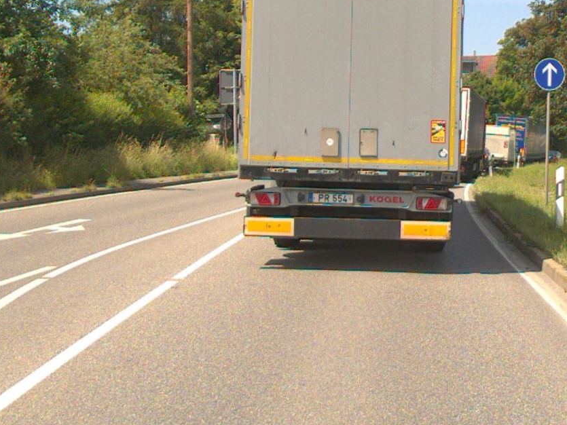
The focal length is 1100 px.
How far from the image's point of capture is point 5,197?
857 inches

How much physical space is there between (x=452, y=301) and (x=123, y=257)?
4938 millimetres

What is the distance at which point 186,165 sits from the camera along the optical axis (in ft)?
126

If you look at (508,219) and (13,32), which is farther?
(13,32)

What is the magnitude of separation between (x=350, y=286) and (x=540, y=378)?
4.35m

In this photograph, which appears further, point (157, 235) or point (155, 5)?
point (155, 5)

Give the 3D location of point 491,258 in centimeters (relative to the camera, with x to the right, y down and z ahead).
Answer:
(272, 58, 1422)

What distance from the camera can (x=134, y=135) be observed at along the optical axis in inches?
1449

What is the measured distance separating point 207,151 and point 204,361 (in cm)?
3470

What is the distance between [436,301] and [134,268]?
151 inches

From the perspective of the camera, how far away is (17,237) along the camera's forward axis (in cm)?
1604

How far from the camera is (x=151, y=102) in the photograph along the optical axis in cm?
3716

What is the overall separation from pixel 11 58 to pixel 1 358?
66.5 ft

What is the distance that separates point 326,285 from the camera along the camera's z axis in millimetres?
12028

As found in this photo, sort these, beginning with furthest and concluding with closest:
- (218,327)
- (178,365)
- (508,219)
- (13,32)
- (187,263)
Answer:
(13,32) → (508,219) → (187,263) → (218,327) → (178,365)

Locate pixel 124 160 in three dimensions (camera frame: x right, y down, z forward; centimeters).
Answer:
(-471, -149, 3327)

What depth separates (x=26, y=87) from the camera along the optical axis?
91.4 ft

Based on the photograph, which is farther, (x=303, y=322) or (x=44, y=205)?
(x=44, y=205)

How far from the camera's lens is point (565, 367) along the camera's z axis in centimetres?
740

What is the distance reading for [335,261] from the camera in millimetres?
13528

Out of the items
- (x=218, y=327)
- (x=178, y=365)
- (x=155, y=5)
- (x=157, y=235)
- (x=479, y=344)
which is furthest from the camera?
(x=155, y=5)

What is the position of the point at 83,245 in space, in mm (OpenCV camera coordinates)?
(-2691, 412, 15264)

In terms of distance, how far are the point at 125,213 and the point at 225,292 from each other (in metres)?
10.7
